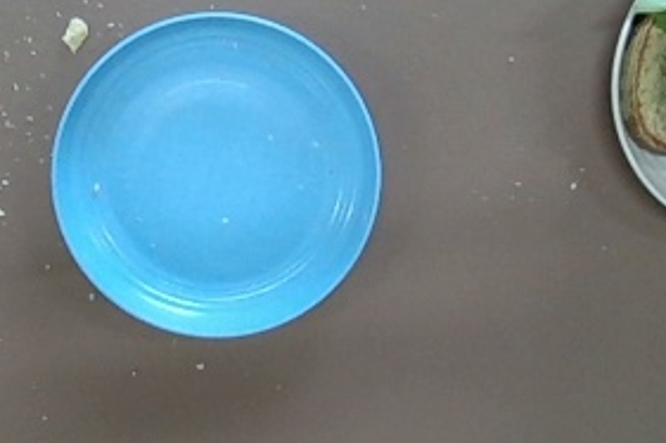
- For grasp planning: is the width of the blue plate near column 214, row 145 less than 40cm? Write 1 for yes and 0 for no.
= 1
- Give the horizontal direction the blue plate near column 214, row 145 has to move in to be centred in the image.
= right
